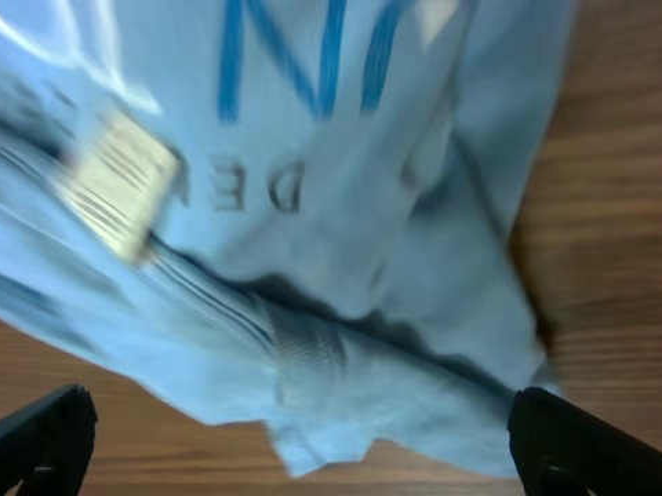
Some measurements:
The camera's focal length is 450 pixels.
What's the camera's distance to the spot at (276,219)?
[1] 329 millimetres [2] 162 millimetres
[2] 162 millimetres

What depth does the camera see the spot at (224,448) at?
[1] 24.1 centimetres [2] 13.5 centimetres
[1] 24.1 centimetres

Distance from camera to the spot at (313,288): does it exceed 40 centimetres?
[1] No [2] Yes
[1] No

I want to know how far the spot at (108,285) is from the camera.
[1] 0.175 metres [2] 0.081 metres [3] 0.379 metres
[1] 0.175 metres

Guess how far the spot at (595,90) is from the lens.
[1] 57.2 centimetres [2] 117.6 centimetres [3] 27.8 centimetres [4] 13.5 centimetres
[4] 13.5 centimetres

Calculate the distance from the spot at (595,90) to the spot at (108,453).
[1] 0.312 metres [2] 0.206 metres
[1] 0.312 metres

